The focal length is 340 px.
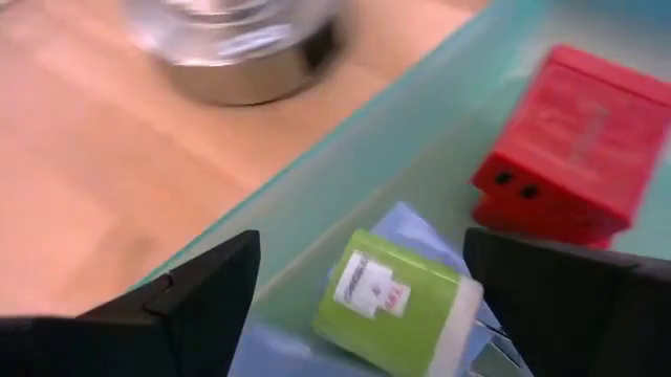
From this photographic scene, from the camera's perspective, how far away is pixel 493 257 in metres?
0.091

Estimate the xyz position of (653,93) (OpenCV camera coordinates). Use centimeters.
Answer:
(10.7, -3.2, 11.4)

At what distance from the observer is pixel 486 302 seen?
96mm

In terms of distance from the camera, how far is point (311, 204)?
0.168 meters

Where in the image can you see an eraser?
(396,304)

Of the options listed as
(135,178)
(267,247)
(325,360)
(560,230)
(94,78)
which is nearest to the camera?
(560,230)

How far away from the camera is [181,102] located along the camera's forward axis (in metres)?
0.198

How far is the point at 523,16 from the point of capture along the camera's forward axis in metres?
0.204

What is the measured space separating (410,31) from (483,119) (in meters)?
0.072

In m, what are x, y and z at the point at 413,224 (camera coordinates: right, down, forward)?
(0.037, 0.017, 0.160)

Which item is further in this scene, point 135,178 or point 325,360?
point 135,178

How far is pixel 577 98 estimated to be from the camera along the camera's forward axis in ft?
0.376

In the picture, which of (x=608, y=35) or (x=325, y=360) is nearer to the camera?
(x=325, y=360)

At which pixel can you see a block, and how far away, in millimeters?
(571,141), 108 millimeters

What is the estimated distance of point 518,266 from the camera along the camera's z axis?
8.1 centimetres

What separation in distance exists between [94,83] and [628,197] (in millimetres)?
269

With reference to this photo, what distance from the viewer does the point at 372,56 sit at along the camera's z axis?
20.1 centimetres

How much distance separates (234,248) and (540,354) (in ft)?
0.252

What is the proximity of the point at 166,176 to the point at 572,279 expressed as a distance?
0.587 ft
